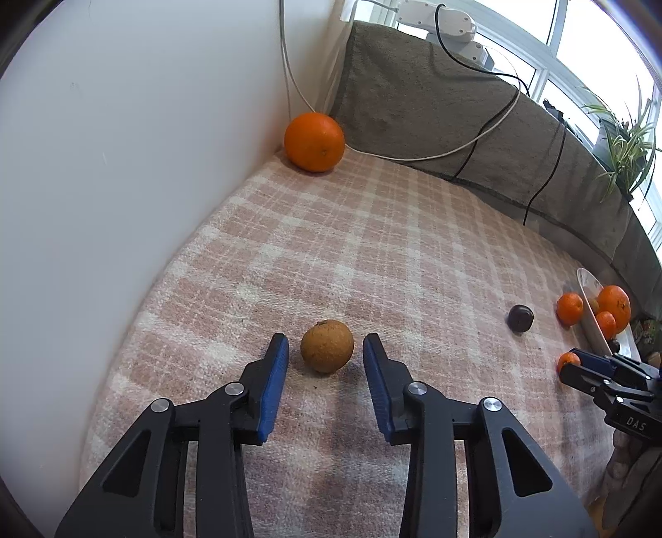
[request] Find the distance between the point at (229, 195) and the camera. [centimetres] A rough figure will do. Write numbers in words.
[reply] Twenty centimetres.
[request] In this picture, how far from the camera is the point at (195, 101) in centimetres? A rough figure will do. Write numbers in words.
[reply] Eleven centimetres.
[request] Find out if the point at (134, 248) is farther than 4.7 centimetres from the camera
[reply] Yes.
[request] Depth comparison between the point at (381, 299) and the point at (416, 402): which is farther?
[reply] The point at (381, 299).
